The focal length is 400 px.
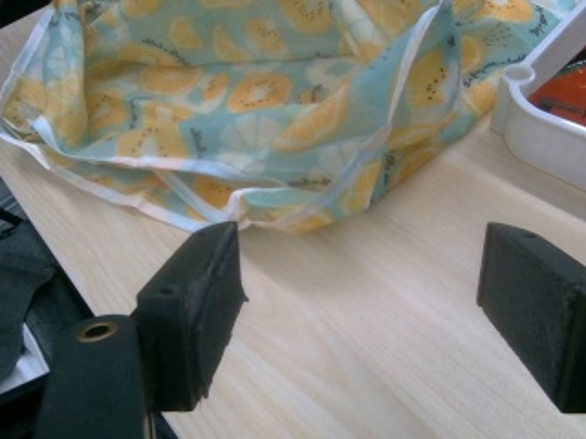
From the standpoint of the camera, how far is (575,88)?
0.643 ft

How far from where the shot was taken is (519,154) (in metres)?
0.209

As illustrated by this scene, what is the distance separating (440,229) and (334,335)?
7.7 cm

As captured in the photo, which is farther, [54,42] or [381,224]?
[54,42]

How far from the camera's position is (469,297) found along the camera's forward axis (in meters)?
0.177

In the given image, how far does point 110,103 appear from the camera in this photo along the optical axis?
298mm

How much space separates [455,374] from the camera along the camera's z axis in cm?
16.1

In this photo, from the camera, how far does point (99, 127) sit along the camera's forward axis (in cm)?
29.1

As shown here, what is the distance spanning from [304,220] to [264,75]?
148mm

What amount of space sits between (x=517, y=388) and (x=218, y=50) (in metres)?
0.286

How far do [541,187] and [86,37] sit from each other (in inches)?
12.47

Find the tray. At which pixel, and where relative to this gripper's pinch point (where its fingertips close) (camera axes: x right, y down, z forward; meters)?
[577,156], offset (0.120, -0.037, 0.070)

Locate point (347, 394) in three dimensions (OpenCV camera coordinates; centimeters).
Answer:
(2.3, 7.4, 16.6)

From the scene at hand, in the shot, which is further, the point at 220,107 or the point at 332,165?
the point at 220,107

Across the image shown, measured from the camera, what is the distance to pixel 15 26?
418 millimetres

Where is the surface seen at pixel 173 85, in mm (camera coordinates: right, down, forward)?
(-90, -102, 308)

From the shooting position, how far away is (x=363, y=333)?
0.179 metres

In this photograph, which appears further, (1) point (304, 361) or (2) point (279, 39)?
(2) point (279, 39)
